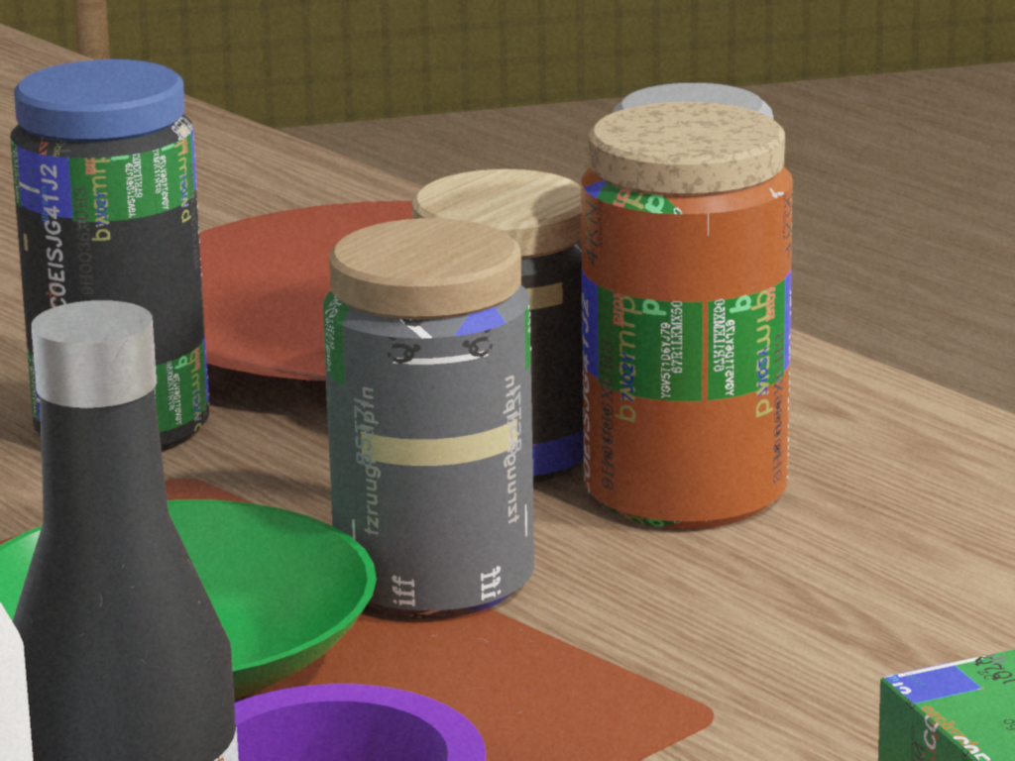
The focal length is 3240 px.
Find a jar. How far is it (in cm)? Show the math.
Location: (114, 215)
Endpoints: (20, 262), (199, 251)
Size in pixels = √((199 − 20)² + (262 − 251)²) = 179 px
Actual size ≈ 7.1 cm
Depth = focal length × actual size ÷ size in pixels = 3240 × 7.1 ÷ 179 = 128.5 cm
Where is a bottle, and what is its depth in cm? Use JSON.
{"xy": [114, 563], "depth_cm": 81.2}
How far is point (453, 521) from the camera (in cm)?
114.9
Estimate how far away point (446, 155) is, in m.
4.251
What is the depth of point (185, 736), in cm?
82.5
